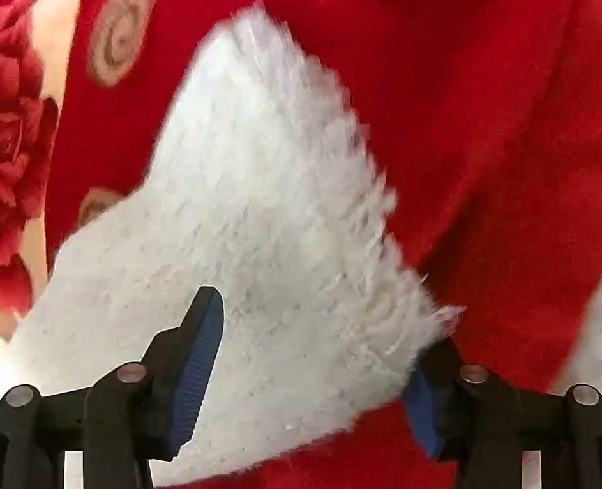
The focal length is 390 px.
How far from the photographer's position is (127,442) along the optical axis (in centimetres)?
6.1

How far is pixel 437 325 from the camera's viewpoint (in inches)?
3.78

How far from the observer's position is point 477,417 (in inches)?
2.67

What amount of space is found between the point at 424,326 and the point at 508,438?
0.041m

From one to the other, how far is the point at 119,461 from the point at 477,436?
0.210 ft

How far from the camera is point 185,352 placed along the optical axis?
0.297 ft

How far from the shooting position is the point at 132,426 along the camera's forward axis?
6.7 centimetres

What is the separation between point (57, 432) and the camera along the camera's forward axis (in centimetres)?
6.6

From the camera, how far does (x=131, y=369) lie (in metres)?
0.080

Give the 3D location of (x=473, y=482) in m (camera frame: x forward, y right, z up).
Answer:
(0.052, 0.028, -0.041)

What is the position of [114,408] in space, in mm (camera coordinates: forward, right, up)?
(68, -37, -34)

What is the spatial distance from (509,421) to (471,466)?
0.015 meters

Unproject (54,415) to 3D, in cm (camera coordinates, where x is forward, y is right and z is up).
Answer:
(6.9, -5.4, -4.0)

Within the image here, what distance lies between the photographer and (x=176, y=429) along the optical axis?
0.245 feet

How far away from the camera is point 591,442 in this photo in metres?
0.054
